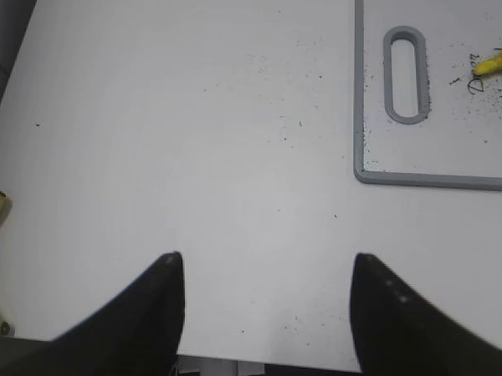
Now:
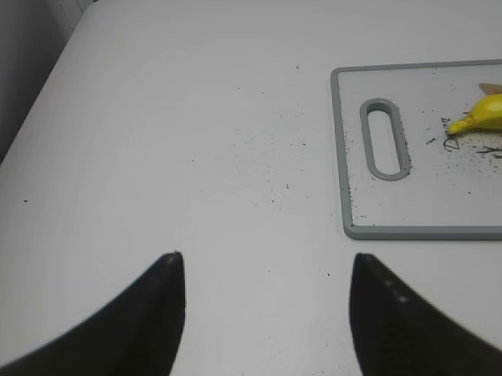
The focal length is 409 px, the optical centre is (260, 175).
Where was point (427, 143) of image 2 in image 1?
[450, 83]
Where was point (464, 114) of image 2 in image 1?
[495, 51]
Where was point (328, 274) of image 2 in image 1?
[335, 216]
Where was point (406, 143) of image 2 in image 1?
[428, 81]
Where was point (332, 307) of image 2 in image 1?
[336, 249]
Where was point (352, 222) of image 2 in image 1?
[363, 167]
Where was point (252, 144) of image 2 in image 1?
[266, 73]
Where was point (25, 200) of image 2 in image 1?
[36, 124]
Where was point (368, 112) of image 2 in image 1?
[392, 41]
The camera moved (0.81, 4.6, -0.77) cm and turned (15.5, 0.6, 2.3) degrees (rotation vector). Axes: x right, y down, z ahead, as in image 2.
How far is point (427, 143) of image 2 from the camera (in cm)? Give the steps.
In image 1: (450, 83)
Lens distortion: small
Without the rotation = (450, 83) rotated by (-15.5, -0.6, -2.3) degrees = (439, 188)
Parallax in y = 188 - 143 = 45 px
Pixels from centre = 188 - 175 = 13 px
Depth = (focal length × move down - pixels from centre × move ahead) / parallax = (409 × 4.6 - 13 × (-0.77)) / 45 = (1881.4 - (-10.01)) / 45 = 1891.41 / 45 = 42.0 cm
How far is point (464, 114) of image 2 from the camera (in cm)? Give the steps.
In image 1: (495, 51)
Lens distortion: small
Without the rotation = (495, 51) rotated by (-15.5, -0.6, -2.3) degrees = (476, 157)
Parallax in y = 157 - 114 = 43 px
Pixels from centre = 157 - 175 = -18 px
Depth = (focal length × move down - pixels from centre × move ahead) / parallax = (409 × 4.6 - (-18) × (-0.77)) / 43 = (1881.4 - 13.86) / 43 = 1867.54 / 43 = 43.4 cm
